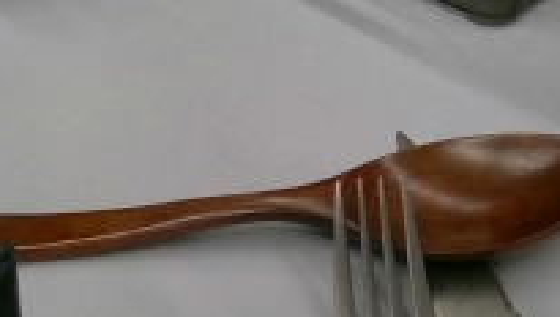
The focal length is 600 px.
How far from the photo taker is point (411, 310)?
146 mm

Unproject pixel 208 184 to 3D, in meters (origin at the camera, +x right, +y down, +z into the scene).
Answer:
(-0.023, 0.008, 0.188)

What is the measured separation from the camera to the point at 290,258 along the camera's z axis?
6.45 inches

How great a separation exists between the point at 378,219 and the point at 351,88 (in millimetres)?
73

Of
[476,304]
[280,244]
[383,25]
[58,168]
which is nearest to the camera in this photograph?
[476,304]

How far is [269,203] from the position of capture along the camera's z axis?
163 mm

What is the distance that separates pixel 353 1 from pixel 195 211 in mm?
130

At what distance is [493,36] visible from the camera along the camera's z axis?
0.23 m

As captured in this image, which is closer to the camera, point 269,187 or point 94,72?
point 269,187

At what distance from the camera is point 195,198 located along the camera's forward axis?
0.17 meters

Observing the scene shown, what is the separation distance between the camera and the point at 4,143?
0.21 metres

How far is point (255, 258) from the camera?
165 mm

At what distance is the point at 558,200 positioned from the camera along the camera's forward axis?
146 millimetres

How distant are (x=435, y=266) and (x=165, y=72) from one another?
5.17 inches

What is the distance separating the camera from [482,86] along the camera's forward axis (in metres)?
0.21

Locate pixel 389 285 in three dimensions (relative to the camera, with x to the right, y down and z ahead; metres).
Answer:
(0.028, 0.032, 0.150)

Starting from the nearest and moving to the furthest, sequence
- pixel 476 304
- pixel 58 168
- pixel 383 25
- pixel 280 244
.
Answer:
pixel 476 304, pixel 280 244, pixel 58 168, pixel 383 25

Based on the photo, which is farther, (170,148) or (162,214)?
(170,148)

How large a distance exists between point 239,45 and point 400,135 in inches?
3.21

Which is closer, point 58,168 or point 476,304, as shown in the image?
point 476,304

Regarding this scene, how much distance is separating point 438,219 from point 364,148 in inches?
1.86

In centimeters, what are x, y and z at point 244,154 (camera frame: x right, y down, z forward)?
(-1.2, -0.1, 19.5)

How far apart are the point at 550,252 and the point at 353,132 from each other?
7.0 cm
